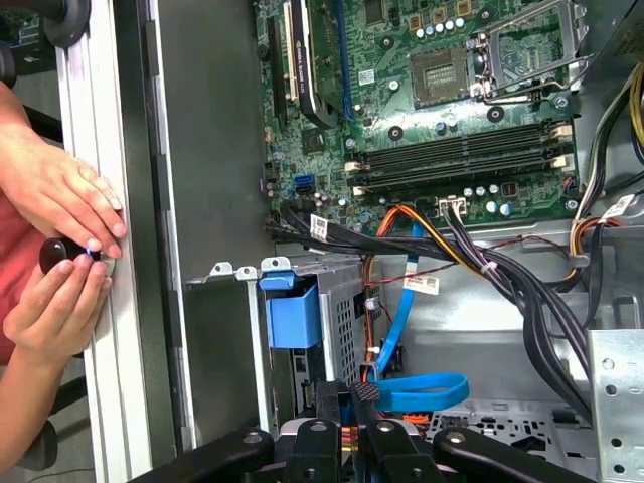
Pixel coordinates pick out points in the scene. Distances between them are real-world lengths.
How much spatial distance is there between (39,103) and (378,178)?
6.249ft

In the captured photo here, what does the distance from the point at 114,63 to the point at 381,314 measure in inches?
16.89

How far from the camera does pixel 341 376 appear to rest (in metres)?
0.229

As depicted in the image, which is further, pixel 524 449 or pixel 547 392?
pixel 547 392

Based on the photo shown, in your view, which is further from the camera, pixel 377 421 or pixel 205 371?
pixel 205 371

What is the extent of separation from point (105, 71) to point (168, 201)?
0.357 m

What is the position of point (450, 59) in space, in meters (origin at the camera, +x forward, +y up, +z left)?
(0.307, 0.145, -0.101)

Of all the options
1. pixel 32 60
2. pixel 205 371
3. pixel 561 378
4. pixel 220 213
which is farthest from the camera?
pixel 32 60

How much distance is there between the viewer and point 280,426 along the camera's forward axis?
0.714 feet

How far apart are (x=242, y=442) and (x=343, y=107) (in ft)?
0.921

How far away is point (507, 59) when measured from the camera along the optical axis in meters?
0.292

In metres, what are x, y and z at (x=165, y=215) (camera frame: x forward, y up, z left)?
(0.223, 0.018, 0.087)

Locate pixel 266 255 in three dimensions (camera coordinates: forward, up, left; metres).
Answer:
(0.355, -0.007, 0.048)

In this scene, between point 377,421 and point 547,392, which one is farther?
point 547,392

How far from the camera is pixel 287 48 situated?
35.2cm

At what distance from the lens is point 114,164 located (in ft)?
1.548

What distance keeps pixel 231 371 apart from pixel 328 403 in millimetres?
169

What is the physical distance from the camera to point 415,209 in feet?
0.951

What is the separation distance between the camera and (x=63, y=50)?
19.56 inches

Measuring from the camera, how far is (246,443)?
10.4cm

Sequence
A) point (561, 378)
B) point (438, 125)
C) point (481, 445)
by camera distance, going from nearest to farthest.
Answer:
1. point (481, 445)
2. point (561, 378)
3. point (438, 125)

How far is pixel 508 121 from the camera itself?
0.294 meters

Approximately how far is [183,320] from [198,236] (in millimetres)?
55
